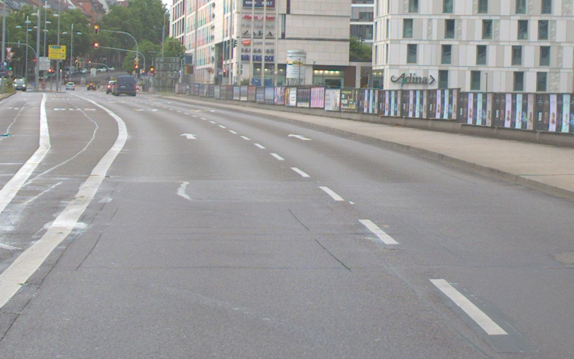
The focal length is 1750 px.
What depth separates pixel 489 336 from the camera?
34.5ft

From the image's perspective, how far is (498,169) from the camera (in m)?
30.1

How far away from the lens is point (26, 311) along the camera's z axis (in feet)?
37.5

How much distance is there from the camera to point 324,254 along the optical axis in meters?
15.4

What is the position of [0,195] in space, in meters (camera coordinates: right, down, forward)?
(-3.66, 0.20, 22.24)

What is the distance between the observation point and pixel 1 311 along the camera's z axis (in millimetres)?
11400

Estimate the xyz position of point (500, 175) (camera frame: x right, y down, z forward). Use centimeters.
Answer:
(354, -8, 2901)

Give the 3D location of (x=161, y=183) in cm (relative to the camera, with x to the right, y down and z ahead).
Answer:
(-180, 6, 2508)

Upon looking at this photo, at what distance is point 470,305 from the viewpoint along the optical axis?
1208 centimetres

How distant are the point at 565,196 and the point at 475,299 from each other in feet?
37.9

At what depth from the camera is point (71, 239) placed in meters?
16.4

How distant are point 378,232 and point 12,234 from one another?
3645 mm

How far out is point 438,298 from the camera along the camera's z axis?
12389mm

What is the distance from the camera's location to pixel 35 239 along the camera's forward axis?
16499 millimetres

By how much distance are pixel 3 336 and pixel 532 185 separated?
16.6 m
